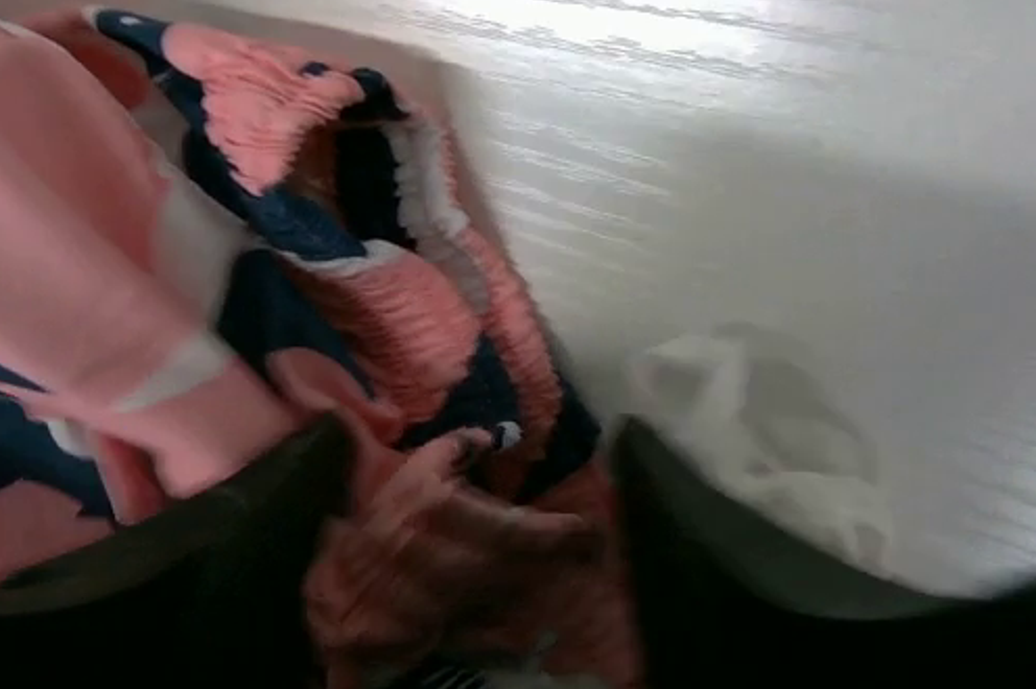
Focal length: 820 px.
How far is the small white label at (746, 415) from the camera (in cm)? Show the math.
Actual size ~ 5.2 cm
Opposite edges: (665, 342), (888, 541)
Apparent size = sqrt((888 - 665)**2 + (541 - 342)**2) = 299 px
Depth = focal length * actual size / apparent size = 820 * 5.2 / 299 = 14.3 cm
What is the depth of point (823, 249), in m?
0.131
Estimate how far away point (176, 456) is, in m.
0.118
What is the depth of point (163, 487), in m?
0.125
